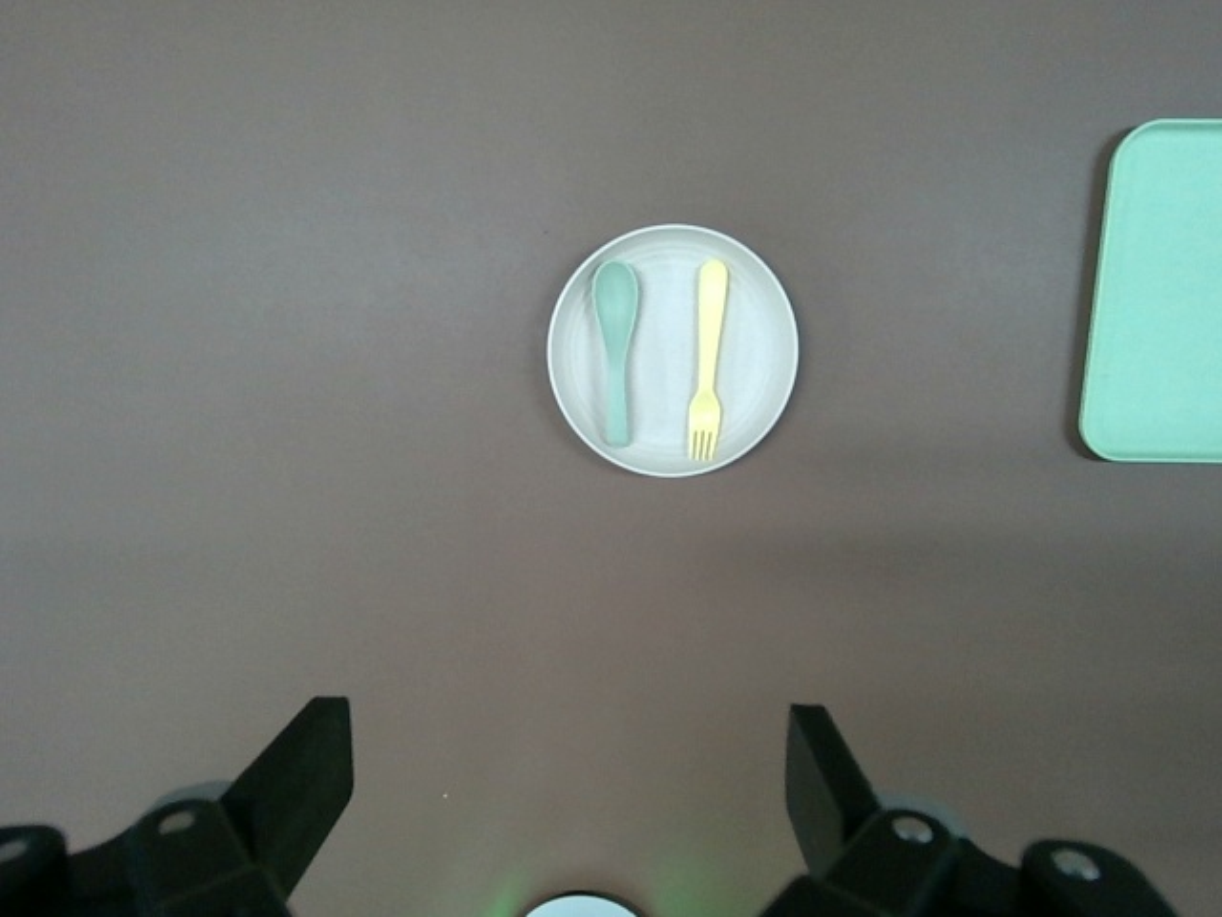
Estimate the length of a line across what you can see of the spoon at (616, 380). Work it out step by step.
True size: about 14.8 cm
Edges: (616, 262), (616, 446)
Size in pixels = 446 - 262 = 184 px
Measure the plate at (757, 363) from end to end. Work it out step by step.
True size: about 20.2 cm
Edges: (673, 226), (673, 476)
Size in pixels = 476 - 226 = 250 px
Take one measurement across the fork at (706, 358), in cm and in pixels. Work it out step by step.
True size: about 16.2 cm
Edges: (702, 461), (711, 261)
Size in pixels = sqrt((711 - 702)^2 + (461 - 261)^2) = 200 px
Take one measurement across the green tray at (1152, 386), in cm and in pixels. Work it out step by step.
True size: about 26.7 cm
Edges: (1150, 123), (1150, 461)
Size in pixels = 461 - 123 = 338 px
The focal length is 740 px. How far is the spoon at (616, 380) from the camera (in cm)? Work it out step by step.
Distance = focal length * true size / size in pixels = 740 * 14.8 / 184 = 59.5 cm
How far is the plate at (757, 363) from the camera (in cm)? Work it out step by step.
Distance = focal length * true size / size in pixels = 740 * 20.2 / 250 = 59.8 cm
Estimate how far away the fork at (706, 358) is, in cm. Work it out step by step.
Distance = focal length * true size / size in pixels = 740 * 16.2 / 200 = 59.9 cm
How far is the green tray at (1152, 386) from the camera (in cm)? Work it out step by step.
Distance = focal length * true size / size in pixels = 740 * 26.7 / 338 = 58.5 cm
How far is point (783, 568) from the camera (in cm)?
63.4
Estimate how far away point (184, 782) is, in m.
0.674
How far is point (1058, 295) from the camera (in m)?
0.596
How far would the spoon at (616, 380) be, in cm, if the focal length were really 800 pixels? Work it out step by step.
Distance = focal length * true size / size in pixels = 800 * 14.8 / 184 = 64.3 cm
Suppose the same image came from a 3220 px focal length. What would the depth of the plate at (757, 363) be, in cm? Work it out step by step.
Distance = focal length * true size / size in pixels = 3220 * 20.2 / 250 = 260.2 cm
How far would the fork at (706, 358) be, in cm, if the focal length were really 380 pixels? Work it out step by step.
Distance = focal length * true size / size in pixels = 380 * 16.2 / 200 = 30.8 cm
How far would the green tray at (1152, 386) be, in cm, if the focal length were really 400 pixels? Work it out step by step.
Distance = focal length * true size / size in pixels = 400 * 26.7 / 338 = 31.6 cm
